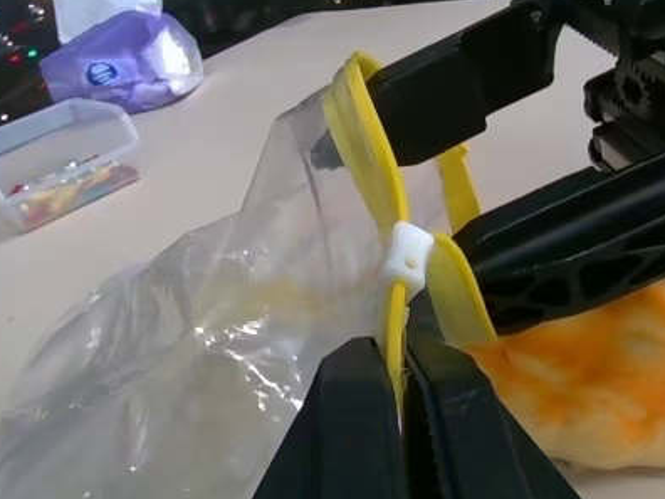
farther from camera: the bun @ <660, 368> or the surface at <39, 116>?
(a) the bun @ <660, 368>
(b) the surface at <39, 116>
=> b
Tell me how far into the scene the surface at <83, 180> sits, measured from the camera.
(a) 84.1 cm
(b) 22.5 cm
(c) 162.4 cm
(d) 43.5 cm
=> d
Find the depth of the surface at <449, 318>.
(a) 12.9 cm
(b) 24.1 cm
=> a
Depth estimate for the surface at <434, 464>, please.
(a) 4.3 cm
(b) 10.0 cm
(c) 2.9 cm
(d) 6.6 cm
=> d
Depth reading at the surface at <581, 209>?
(a) 1.8 cm
(b) 12.5 cm
(c) 6.5 cm
(d) 3.4 cm
=> b
For this image, determine the depth of the surface at <536, 61>.
(a) 16.8 cm
(b) 8.8 cm
=> a
